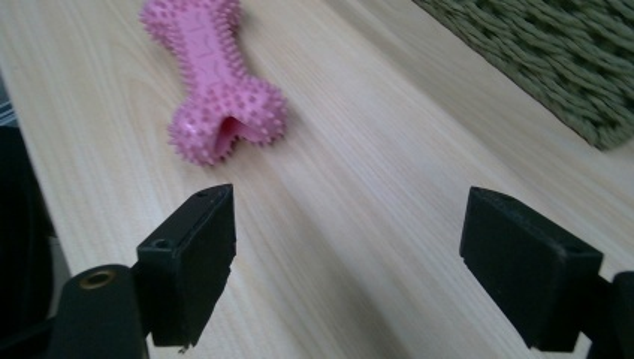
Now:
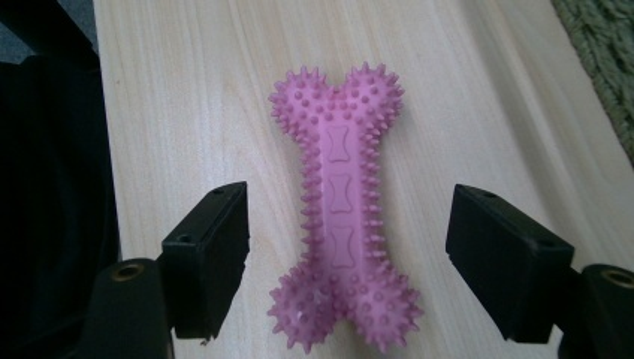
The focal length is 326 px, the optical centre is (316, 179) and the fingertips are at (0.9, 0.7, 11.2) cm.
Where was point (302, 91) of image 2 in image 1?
[160, 0]
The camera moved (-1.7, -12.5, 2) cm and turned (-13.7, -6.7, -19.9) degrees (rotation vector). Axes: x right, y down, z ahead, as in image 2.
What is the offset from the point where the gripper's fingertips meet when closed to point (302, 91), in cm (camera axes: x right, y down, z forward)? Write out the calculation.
Same point in image 1: (160, 0)
Lens distortion: small
With the camera's turn undone = (160, 0) rotated by (13.7, 6.7, 19.9) degrees = (272, -154)
Parallax in y = -154 - 91 = -245 px
Pixels from centre = -154 - 179 = -333 px
Depth = (focal length * move down - pixels from centre * move ahead) / parallax = (326 * (-12.5) - (-333) * 2) / (-245) = (-4075 - (-666)) / (-245) = -3409 / (-245) = 13.9 cm
Right of the camera = (x - centre x) * depth / focal length = (302 - 316) * 13.9 / 326 = -0.6 cm
Down from the camera = (y - centre y) * depth / focal length = (91 - 179) * 13.9 / 326 = -3.8 cm
From the fingertips = (right, down, depth) - fingertips = (-0.6, -3.8, 13.9) - (0.9, 0.7, 11.2) = (-1.5, -4.5, 2.7) cm
Is that point where the fingertips would close? no
